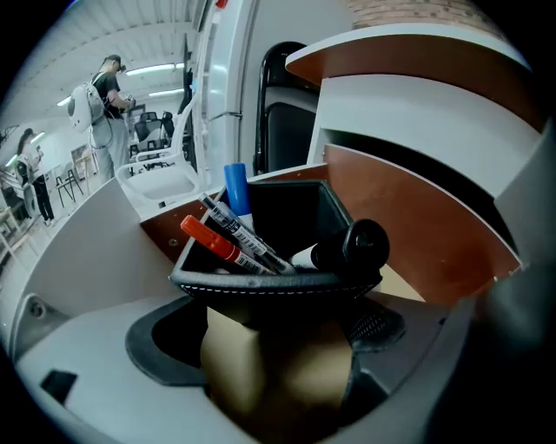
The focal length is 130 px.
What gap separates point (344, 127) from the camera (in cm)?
14.1

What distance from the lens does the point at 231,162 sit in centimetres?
41.1

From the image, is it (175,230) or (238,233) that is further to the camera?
(175,230)

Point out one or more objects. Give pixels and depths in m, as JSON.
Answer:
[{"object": "blue-capped pen", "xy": [236, 188], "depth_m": 0.089}, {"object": "red marker", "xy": [209, 245], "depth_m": 0.061}]

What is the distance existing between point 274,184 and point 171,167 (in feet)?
2.417

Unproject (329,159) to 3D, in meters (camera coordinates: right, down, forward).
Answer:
(0.086, -0.106, 0.200)

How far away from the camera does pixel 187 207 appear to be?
13.0cm

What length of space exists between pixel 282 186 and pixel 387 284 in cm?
20.3

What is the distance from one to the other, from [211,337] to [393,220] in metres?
0.263

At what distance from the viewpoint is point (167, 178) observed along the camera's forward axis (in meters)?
0.544

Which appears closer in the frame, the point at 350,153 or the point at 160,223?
the point at 160,223

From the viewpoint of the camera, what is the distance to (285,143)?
1.325 ft

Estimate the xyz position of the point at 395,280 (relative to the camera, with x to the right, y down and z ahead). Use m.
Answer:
(0.180, 0.088, 0.152)

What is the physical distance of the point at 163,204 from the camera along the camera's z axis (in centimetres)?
59.0

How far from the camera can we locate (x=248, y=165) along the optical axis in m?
0.433

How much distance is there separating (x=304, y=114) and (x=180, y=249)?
0.543m

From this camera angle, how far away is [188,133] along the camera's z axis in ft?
4.512
